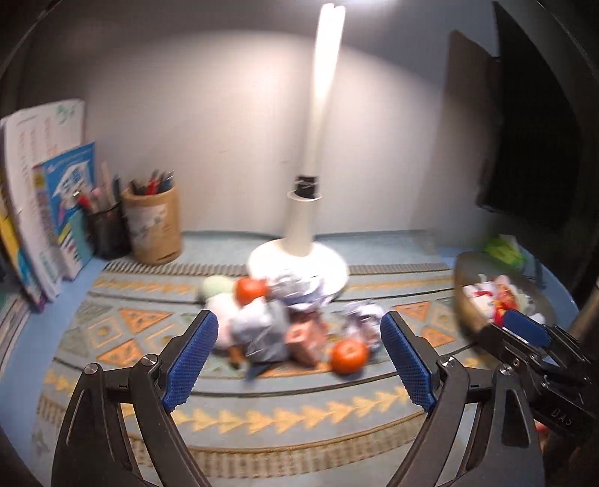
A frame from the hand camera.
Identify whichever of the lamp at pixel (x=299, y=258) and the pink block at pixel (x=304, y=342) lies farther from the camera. lamp
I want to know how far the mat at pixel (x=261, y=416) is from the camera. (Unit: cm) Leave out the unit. 17.4
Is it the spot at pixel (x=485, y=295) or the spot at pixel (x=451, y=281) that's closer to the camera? spot at pixel (x=485, y=295)
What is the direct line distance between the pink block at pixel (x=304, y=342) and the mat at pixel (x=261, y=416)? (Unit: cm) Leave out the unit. 8.7
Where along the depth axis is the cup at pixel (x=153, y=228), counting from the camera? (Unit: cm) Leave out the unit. 30.2
